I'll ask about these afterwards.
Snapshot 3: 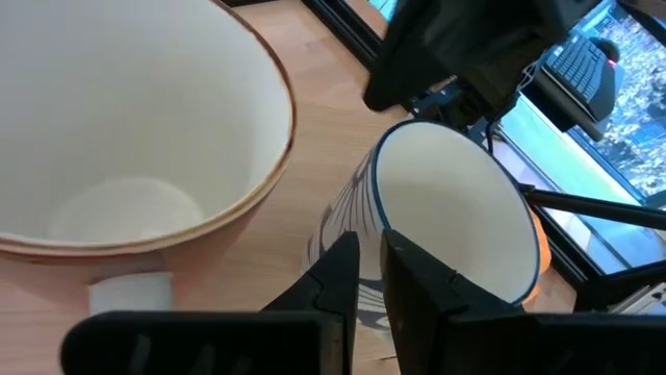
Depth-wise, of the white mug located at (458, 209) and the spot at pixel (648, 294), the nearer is the white mug located at (458, 209).
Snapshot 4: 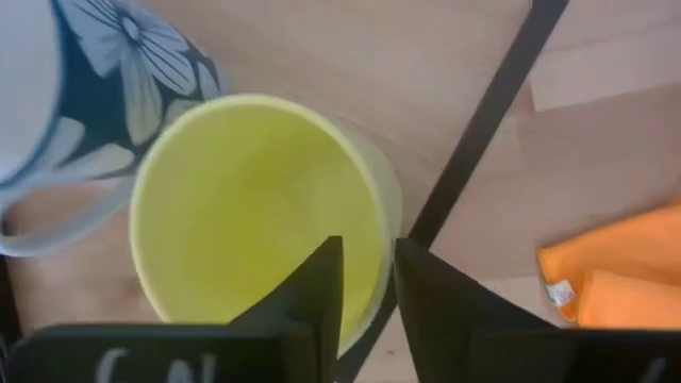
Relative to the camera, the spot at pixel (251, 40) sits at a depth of 19 cm.
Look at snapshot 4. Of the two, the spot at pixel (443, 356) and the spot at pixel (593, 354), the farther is the spot at pixel (443, 356).
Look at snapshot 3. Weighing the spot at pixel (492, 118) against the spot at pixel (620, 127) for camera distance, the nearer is the spot at pixel (492, 118).
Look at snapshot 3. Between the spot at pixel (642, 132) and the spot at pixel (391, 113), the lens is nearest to the spot at pixel (391, 113).
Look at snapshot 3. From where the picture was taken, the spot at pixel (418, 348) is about 7 cm away.
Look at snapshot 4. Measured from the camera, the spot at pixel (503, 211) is 31 cm away.
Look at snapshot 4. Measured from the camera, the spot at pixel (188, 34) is 20 cm away.
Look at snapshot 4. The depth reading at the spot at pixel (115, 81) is 11 cm.
